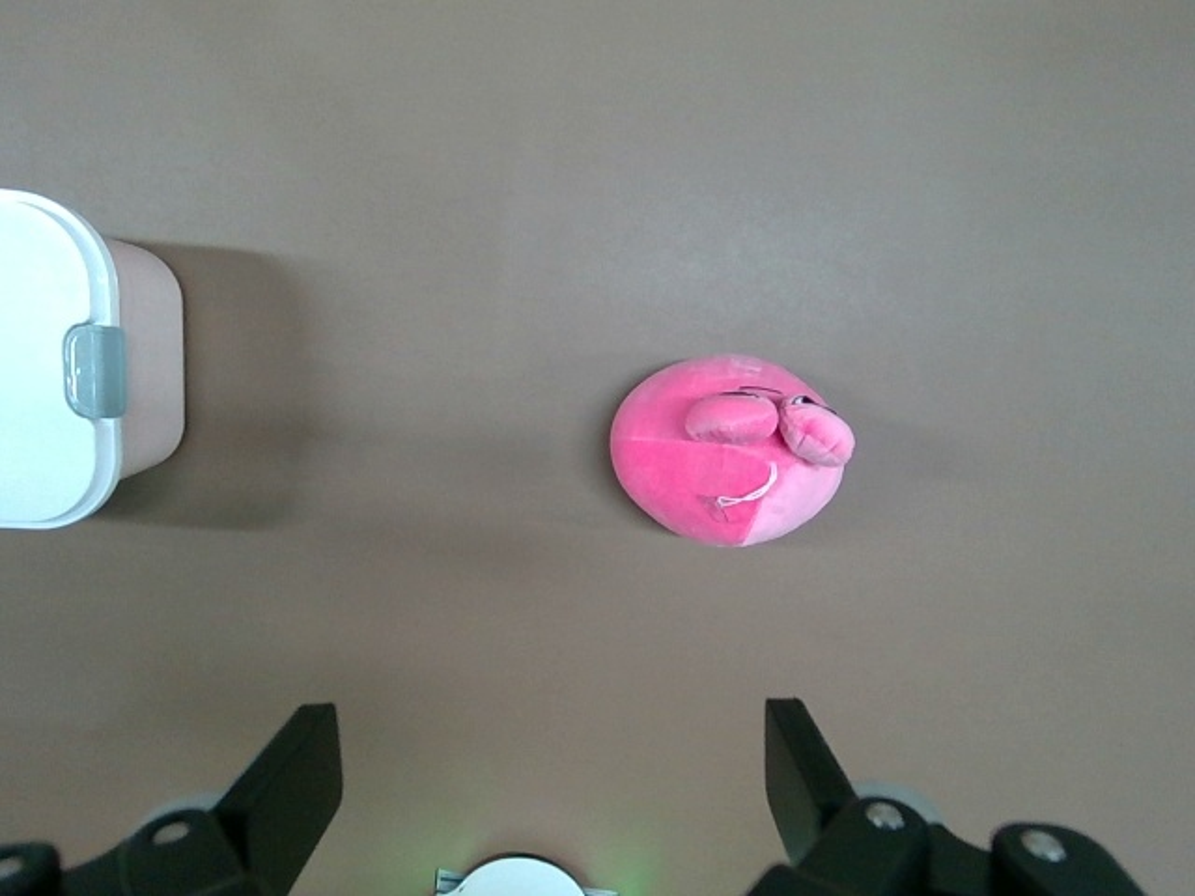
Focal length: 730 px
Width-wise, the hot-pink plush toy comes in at 16 cm.
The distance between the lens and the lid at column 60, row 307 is 49 cm.
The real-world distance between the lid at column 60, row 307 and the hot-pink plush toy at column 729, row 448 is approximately 47 cm.
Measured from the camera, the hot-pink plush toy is 51 cm away.
